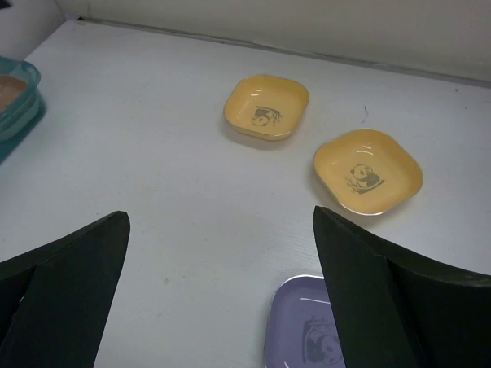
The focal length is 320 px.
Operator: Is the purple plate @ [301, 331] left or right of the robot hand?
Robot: right
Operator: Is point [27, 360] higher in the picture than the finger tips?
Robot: no
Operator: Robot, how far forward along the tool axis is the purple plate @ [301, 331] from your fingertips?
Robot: 0.026 meters
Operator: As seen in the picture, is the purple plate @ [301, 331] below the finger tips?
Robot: yes
